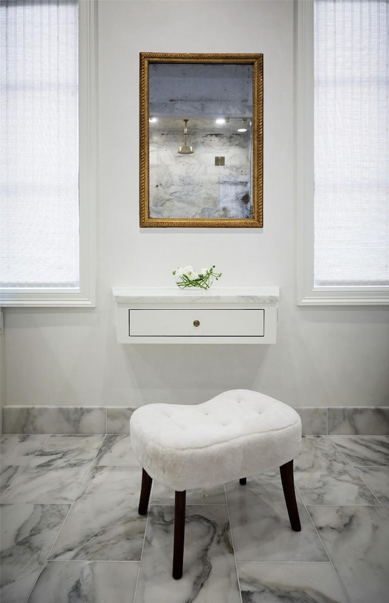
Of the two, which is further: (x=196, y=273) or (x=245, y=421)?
(x=196, y=273)

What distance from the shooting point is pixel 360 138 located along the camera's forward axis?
2.28 metres

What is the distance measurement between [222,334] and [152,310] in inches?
14.8

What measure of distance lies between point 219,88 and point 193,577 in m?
2.30

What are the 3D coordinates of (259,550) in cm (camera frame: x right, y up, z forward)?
(22, -84, 133)

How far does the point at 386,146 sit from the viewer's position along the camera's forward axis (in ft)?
7.50

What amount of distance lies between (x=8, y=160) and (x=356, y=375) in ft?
7.87

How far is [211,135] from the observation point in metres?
2.21

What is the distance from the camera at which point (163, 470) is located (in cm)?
122

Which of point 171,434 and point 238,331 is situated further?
point 238,331

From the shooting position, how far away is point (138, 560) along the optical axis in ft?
4.18

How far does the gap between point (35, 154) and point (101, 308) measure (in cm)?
96

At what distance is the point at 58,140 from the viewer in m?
2.25

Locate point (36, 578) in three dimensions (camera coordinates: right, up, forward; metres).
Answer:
(-0.48, -0.85, 1.20)

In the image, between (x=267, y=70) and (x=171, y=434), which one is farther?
(x=267, y=70)

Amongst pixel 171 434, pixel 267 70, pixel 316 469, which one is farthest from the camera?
pixel 267 70

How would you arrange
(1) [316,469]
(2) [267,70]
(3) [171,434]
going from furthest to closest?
(2) [267,70] > (1) [316,469] > (3) [171,434]

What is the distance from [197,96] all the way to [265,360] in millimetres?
1568

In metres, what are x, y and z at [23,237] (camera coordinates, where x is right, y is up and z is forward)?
(-0.99, 0.37, 2.27)

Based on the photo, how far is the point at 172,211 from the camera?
7.40 feet

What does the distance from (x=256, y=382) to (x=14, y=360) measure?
4.71 ft

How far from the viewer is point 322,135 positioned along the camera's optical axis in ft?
7.48

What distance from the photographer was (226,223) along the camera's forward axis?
7.41 feet
